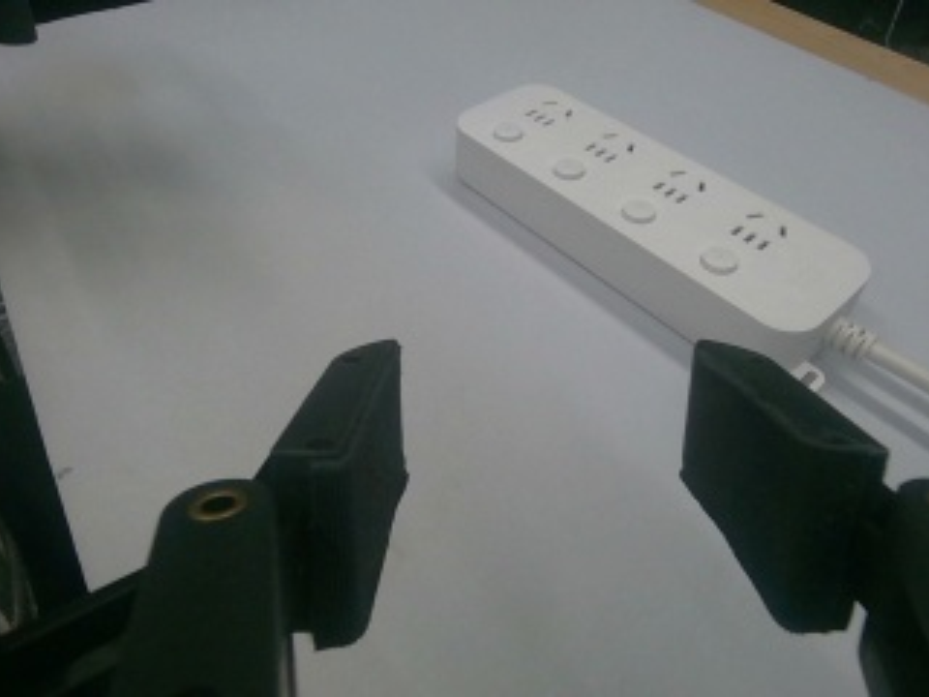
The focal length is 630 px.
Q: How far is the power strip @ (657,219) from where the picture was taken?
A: 0.269 metres.
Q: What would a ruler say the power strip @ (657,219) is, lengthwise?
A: 0.193 metres.
